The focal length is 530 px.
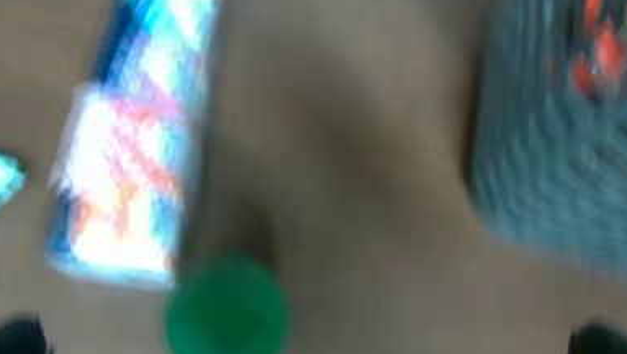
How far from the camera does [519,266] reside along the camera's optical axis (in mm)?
403

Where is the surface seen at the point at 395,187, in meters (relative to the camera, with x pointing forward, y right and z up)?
(0.415, 0.063, -0.008)

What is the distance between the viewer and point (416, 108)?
17.57 inches

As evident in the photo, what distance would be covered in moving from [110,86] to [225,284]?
0.160 meters

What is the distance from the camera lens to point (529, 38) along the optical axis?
307mm

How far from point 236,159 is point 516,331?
0.785ft

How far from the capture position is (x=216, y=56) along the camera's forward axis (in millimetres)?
440

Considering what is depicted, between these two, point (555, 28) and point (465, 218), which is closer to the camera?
point (555, 28)

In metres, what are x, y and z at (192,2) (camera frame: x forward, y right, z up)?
(0.388, -0.090, 0.129)

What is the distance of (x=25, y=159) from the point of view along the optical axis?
383mm

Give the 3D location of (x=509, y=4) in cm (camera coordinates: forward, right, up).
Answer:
(38.4, 14.3, 12.6)

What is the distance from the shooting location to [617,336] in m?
0.084

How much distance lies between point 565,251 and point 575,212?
86 millimetres

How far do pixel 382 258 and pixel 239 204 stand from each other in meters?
0.112

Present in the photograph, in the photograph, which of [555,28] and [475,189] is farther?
[475,189]

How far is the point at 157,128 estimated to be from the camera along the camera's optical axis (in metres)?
0.346

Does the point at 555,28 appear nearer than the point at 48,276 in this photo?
Yes

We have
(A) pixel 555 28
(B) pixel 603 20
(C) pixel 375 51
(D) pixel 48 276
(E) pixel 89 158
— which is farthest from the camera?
(C) pixel 375 51

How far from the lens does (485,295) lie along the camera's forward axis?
15.39 inches

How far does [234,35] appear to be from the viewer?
17.76 inches

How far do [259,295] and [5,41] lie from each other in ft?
1.011

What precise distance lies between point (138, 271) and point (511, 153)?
9.12 inches

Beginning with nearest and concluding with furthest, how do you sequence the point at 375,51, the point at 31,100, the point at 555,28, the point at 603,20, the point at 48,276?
the point at 603,20 → the point at 555,28 → the point at 48,276 → the point at 31,100 → the point at 375,51
